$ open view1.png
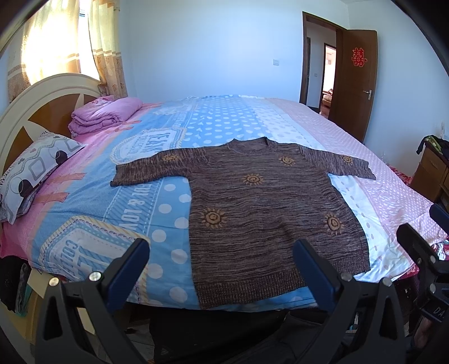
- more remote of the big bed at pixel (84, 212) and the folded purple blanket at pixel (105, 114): The folded purple blanket.
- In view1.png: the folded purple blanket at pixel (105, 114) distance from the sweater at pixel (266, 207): 45.6 in.
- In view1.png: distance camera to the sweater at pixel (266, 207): 14.3 in.
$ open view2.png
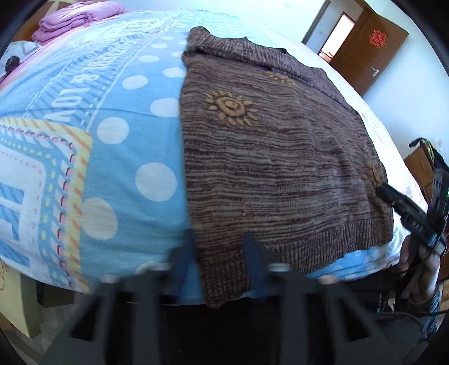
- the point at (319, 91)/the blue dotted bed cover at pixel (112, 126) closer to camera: The blue dotted bed cover at pixel (112, 126).
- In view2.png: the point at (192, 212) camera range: 4.5 in.
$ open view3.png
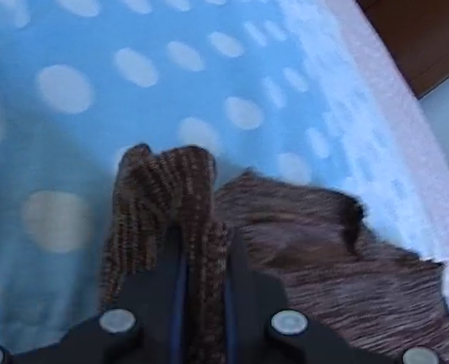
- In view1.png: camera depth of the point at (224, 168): 19.3 in.
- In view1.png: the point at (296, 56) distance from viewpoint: 69.0 in.
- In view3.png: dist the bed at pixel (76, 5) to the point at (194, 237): 7.7 in.
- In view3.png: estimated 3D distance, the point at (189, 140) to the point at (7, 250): 5.3 in.
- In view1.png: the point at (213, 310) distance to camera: 9.5 in.
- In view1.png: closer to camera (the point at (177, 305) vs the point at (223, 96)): The point at (177, 305).
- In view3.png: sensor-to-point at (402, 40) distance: 96.1 in.
